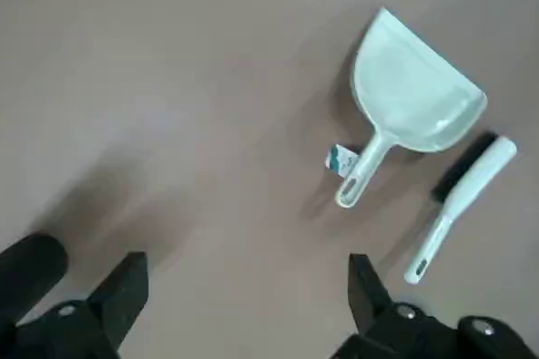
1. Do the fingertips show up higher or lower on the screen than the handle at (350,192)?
In the image, the fingertips appear lower than the handle at (350,192).
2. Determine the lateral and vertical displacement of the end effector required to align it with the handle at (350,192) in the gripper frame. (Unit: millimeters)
It's 121 millimeters to the right and 65 millimeters down in the gripper's frame.
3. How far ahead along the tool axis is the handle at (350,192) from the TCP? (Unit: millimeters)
Approx. 362 millimeters.
